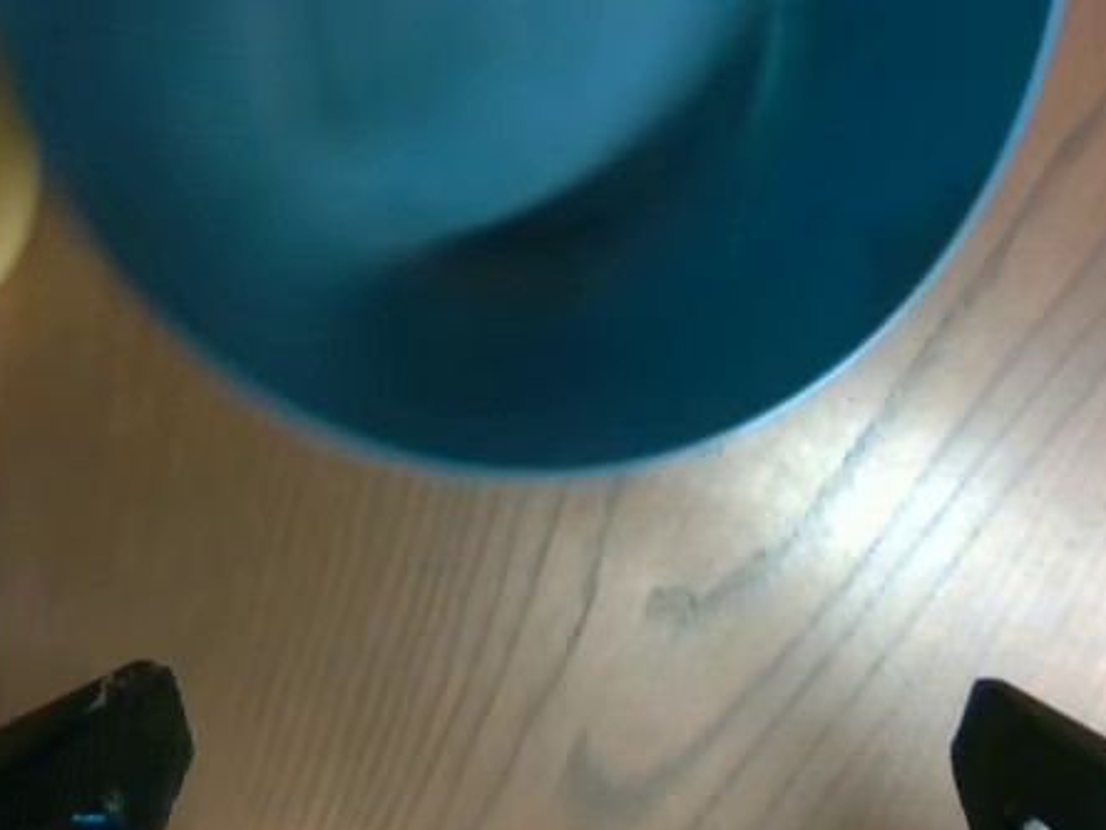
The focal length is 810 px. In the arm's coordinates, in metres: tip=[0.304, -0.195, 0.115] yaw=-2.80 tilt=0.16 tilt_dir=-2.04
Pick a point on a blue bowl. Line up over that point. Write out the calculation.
Blue bowl: at (562, 344)
Spot straight below the gripper: (505, 424)
Offset right in the image ≈ 0.013 m
Offset up in the image ≈ 0.025 m
Image right, in the arm's axes = (cos(yaw), sin(yaw)) = (cos(-2.80), sin(-2.80)) = (-0.942, -0.335)
Image up, in the arm's axes = (-sin(yaw), cos(yaw)) = (0.335, -0.942)
Move = offset right · image right + offset up · image up = 0.013 · (-0.942, -0.335) + 0.025 · (0.335, -0.942) = (-0.004, -0.028) m
New position = tip + move = (0.304, -0.195) + (-0.004, -0.028) = (0.300, -0.223) m
Length of the move = √((-0.004)² + (-0.028)²) = 0.028 m
Lined up to begin with (within 0.02 m)? 0.028 ≥ 0.02, so no
